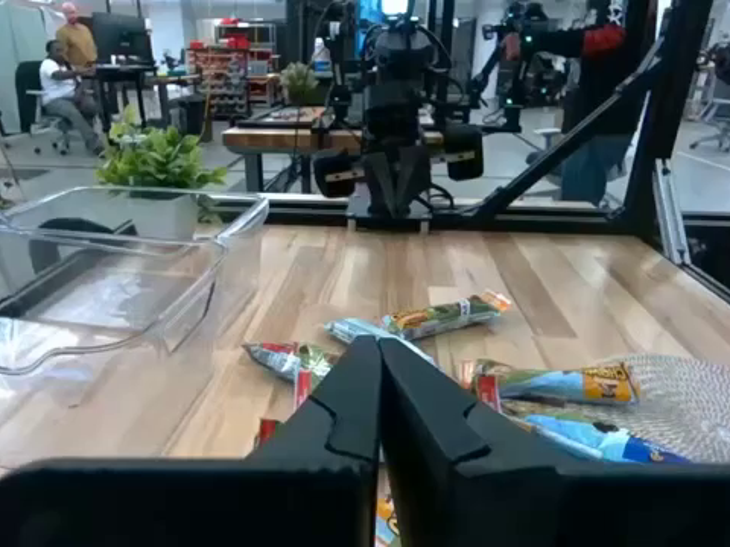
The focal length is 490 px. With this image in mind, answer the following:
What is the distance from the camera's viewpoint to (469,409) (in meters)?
0.071

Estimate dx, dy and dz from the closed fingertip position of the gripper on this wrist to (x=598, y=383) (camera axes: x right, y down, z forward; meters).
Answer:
(0.162, 0.059, 0.248)

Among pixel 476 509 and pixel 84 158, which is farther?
pixel 84 158

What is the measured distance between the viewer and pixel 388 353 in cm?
9.4

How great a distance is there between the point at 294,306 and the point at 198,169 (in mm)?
296

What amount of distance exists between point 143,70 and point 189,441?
4.433 meters

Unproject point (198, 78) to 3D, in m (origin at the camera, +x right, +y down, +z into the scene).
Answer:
(-1.349, -1.579, 3.914)

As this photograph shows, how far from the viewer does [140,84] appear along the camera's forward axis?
13.101 ft

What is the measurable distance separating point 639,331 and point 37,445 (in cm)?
51.2

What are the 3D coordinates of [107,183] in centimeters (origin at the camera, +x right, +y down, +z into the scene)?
(-34.0, -11.9, 63.0)

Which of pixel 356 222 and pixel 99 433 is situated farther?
pixel 356 222

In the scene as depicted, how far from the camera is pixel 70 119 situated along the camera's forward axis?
4.077 metres

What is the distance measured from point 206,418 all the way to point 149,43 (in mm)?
4626

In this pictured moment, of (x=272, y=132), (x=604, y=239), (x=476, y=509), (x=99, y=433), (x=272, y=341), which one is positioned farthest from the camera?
(x=272, y=132)

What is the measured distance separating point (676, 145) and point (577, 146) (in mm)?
129

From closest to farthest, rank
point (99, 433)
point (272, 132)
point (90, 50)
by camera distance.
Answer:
1. point (99, 433)
2. point (272, 132)
3. point (90, 50)

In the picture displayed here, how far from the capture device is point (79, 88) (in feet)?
13.161

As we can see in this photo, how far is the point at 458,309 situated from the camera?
472 millimetres

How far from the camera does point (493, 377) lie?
0.360 m

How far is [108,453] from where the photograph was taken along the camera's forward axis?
1.016 ft

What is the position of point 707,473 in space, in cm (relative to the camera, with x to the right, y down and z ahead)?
(2.4, 1.4, 3.6)

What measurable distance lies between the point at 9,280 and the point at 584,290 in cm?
61.2

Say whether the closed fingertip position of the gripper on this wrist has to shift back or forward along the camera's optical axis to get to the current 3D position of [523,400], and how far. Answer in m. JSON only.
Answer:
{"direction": "forward", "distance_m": 0.254}

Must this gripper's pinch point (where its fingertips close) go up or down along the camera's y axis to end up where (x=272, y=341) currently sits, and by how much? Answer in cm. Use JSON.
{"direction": "down", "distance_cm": 4.2}

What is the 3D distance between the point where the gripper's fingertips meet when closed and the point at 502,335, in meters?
0.380

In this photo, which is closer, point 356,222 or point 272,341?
point 272,341

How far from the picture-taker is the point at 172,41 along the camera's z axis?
164.46 inches
